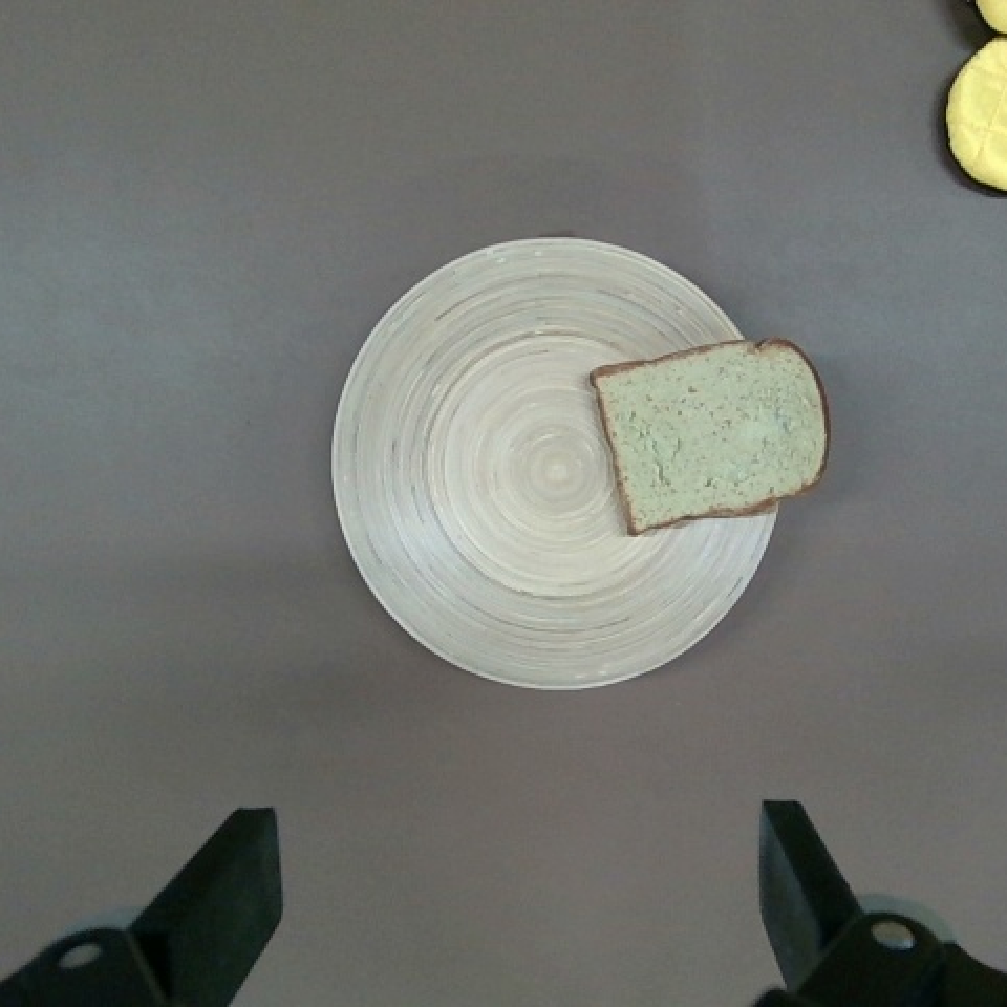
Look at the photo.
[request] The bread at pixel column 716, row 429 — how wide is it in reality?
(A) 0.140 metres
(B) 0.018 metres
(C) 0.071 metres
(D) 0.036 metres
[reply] (A)
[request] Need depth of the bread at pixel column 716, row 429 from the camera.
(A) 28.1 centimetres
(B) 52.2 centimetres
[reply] (B)
